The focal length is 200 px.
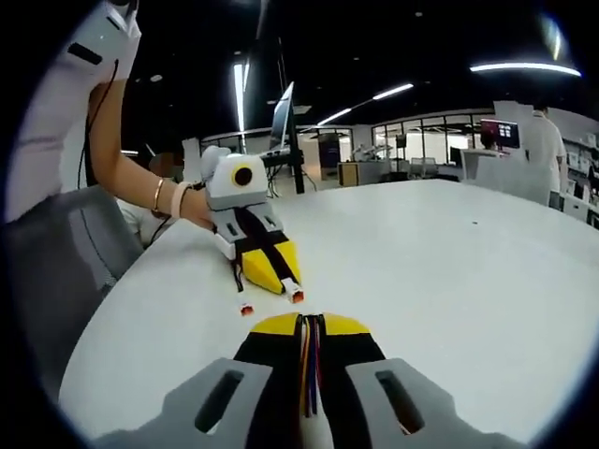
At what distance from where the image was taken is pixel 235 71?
2.18m

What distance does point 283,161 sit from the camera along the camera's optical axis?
0.64 m

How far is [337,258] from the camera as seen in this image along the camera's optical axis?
223mm

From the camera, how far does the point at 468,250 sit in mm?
191

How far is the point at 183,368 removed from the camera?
3.49 inches

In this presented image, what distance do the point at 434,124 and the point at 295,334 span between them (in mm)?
6160

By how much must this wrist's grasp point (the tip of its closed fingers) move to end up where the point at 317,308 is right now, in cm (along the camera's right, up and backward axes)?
(-0.2, -0.8, -2.1)

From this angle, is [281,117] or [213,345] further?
[281,117]

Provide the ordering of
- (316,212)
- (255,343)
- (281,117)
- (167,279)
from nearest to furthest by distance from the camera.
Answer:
(255,343) → (167,279) → (316,212) → (281,117)

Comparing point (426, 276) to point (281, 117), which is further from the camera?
point (281, 117)

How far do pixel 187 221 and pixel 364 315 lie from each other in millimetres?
528

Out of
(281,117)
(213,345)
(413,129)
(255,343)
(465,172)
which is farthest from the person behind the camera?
(413,129)

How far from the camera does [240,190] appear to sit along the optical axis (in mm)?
202

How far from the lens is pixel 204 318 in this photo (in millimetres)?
139

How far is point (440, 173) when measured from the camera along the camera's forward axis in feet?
11.60

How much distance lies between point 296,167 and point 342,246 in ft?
1.93

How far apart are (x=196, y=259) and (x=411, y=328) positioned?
0.27m

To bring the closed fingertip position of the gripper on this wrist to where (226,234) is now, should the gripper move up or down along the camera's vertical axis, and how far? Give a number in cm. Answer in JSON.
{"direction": "up", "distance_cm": 4.9}

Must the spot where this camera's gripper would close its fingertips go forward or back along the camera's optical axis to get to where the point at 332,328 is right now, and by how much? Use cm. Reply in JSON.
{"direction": "back", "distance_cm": 3.6}

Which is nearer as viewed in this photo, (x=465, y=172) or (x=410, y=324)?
(x=410, y=324)

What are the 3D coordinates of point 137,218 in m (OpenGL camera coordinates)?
(-0.594, 0.035, -0.504)

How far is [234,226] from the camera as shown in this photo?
20.5 centimetres

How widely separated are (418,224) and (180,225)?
54.7cm

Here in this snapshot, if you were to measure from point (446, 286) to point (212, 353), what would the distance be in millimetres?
199

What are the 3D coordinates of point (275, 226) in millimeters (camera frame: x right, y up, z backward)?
(-35, 2, -222)

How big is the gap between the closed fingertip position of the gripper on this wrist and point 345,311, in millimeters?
25

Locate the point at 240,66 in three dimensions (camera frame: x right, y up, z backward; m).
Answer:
(-0.989, 2.410, -2.085)
